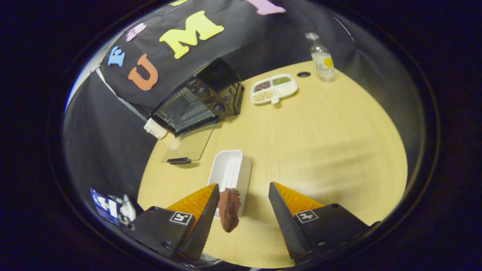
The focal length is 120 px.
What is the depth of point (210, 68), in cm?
31.3
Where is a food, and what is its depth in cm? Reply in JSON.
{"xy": [265, 95], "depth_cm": 37.2}
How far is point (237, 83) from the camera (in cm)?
45.8
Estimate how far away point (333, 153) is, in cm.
18.4
